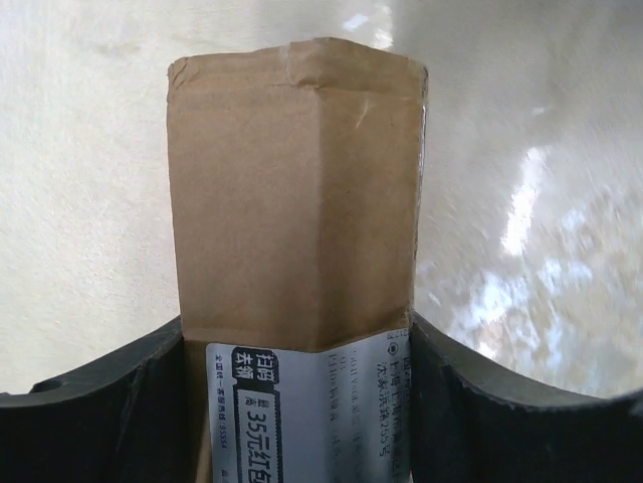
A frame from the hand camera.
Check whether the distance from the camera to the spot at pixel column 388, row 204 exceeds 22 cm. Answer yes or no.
no
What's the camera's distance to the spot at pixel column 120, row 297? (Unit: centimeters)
The depth is 20.4 cm.
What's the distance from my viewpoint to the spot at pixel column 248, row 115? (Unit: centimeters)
Close to 9.0 cm.
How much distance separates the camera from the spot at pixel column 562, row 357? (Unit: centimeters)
Approximately 17.6 cm.
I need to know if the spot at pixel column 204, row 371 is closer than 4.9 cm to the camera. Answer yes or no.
no
